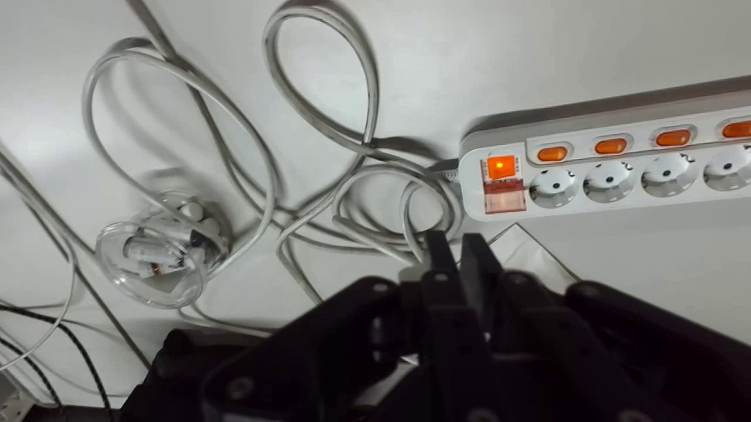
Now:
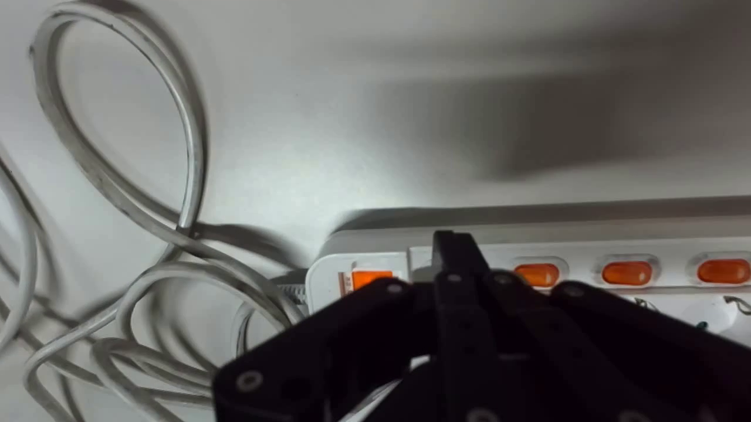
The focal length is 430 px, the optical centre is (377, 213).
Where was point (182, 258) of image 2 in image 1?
[368, 161]
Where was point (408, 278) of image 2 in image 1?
[525, 157]
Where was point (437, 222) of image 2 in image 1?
[538, 119]
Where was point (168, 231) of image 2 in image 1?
[359, 146]
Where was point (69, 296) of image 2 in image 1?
[290, 195]
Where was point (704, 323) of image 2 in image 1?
[729, 164]
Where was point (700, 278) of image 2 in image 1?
[724, 135]
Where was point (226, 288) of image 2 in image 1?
[408, 177]
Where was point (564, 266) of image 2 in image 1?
[630, 139]
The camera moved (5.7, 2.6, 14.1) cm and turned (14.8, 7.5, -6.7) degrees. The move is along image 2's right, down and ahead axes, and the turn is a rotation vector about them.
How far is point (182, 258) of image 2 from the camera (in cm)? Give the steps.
Same point in image 1: (368, 161)
Lens distortion: small
Without the rotation = (368, 161) rotated by (-14.8, -7.5, 6.7) degrees = (311, 269)
Disparity in x = 311 - 182 = 129 px
Pixels from centre = 311 - 377 = -66 px
Depth = (focal length * move right - pixels from centre * move ahead) / disparity = (430 * 5.7 - (-66) * 14.1) / 129 = (2451 - (-930.6)) / 129 = 3381.6 / 129 = 26.2 cm
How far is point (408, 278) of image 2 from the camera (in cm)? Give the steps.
Same point in image 1: (525, 157)
Lens distortion: small
Without the rotation = (525, 157) rotated by (-14.8, -7.5, 6.7) degrees = (464, 283)
Disparity in x = 464 - 408 = 56 px
Pixels from centre = 464 - 377 = 87 px
Depth = (focal length * move right - pixels from centre * move ahead) / disparity = (430 * 5.7 - 87 * 14.1) / 56 = (2451 - 1226.7) / 56 = 1224.3 / 56 = 21.9 cm
